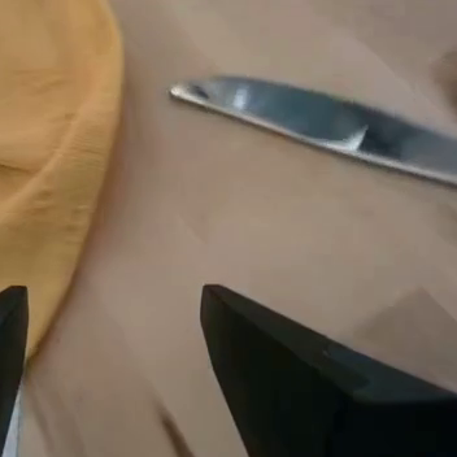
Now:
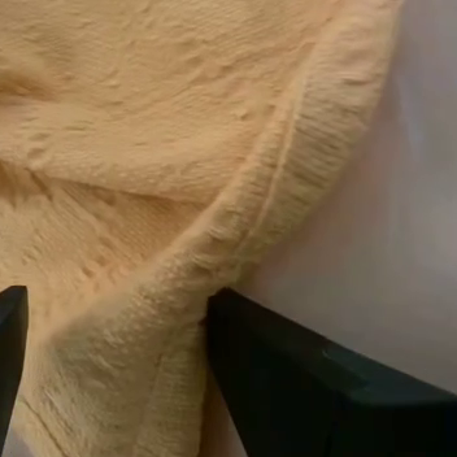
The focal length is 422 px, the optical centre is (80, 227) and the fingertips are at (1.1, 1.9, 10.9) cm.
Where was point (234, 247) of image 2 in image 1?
[59, 196]
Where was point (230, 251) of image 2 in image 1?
[56, 199]
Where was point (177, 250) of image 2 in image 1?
[22, 197]
